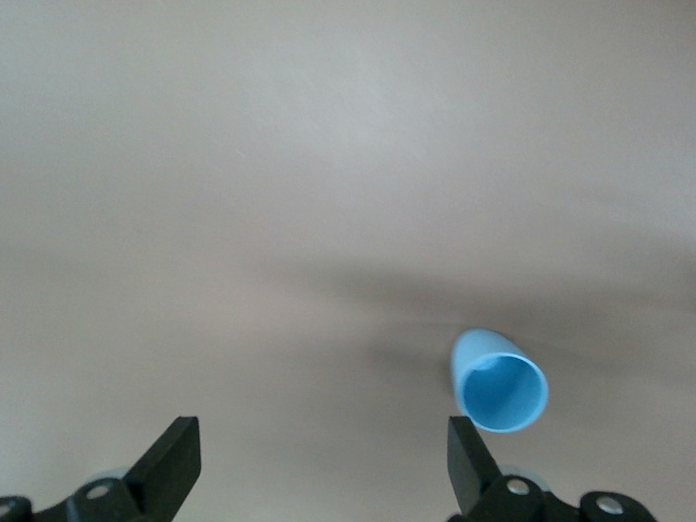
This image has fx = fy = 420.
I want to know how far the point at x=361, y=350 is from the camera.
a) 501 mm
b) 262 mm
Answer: a
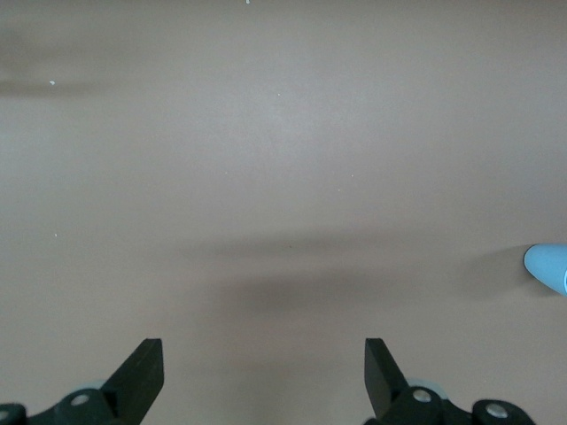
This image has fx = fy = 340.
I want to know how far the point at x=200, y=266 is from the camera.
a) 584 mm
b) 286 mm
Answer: a
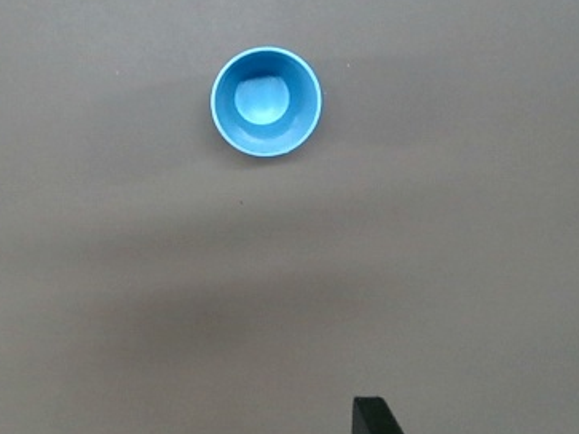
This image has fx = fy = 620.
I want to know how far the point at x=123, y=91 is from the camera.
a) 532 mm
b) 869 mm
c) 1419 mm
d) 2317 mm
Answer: a
